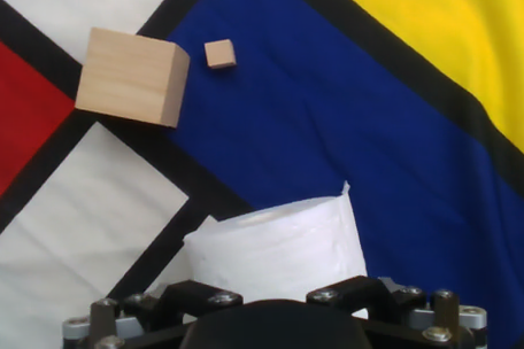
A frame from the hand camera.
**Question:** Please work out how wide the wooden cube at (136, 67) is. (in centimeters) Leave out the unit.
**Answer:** 7.3

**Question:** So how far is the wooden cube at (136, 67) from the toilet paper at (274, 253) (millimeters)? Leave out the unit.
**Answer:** 163

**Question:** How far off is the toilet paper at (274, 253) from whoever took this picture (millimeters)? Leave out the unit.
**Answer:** 311

